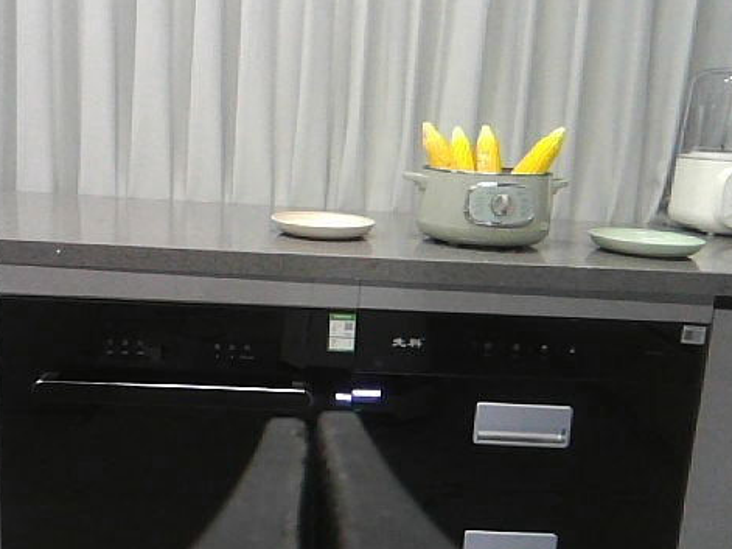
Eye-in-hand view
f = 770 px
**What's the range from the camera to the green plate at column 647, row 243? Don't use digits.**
one hundred thirty-nine centimetres

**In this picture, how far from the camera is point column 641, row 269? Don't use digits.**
one hundred twenty-eight centimetres

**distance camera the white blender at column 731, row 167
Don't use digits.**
one hundred seventy centimetres

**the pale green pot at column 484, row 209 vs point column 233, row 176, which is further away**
point column 233, row 176

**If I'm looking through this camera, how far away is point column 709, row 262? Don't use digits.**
one hundred forty centimetres

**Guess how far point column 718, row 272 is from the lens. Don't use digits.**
one hundred thirty centimetres

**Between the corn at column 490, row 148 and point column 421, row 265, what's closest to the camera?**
point column 421, row 265

